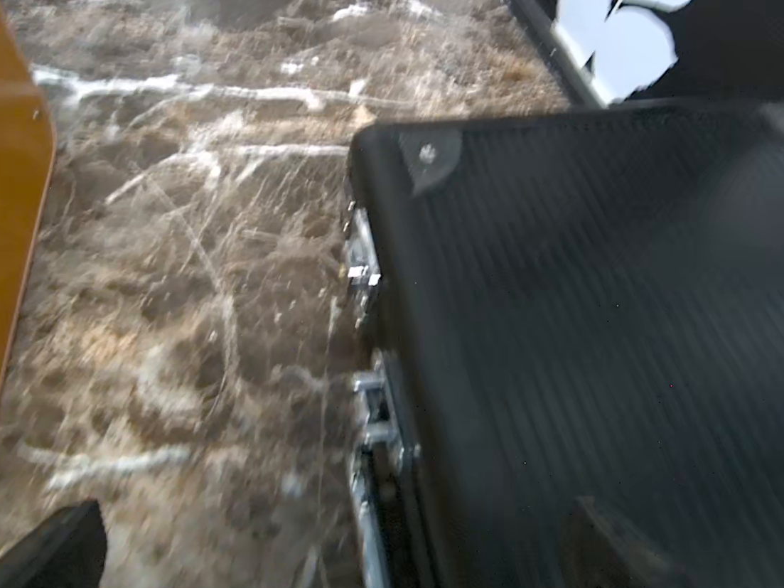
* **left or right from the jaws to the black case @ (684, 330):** right
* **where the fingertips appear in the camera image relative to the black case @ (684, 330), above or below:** below
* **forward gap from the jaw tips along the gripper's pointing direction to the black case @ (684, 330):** 0.056 metres
